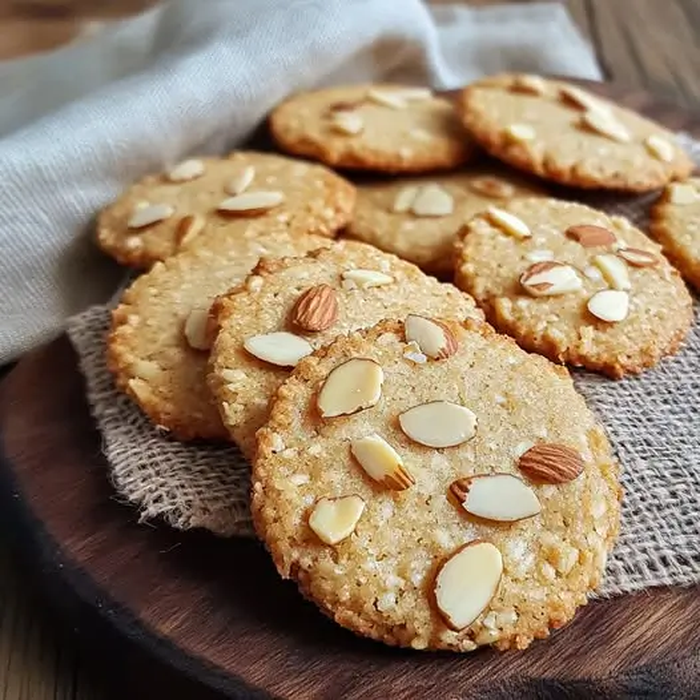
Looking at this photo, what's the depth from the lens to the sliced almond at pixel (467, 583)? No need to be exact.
31 cm
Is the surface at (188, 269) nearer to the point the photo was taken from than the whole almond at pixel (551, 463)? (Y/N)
N
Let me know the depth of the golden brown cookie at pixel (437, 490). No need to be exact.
32 cm
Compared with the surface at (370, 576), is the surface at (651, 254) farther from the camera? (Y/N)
Y
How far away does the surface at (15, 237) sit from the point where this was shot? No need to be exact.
41 cm
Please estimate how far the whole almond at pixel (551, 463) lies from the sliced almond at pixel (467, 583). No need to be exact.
3 cm
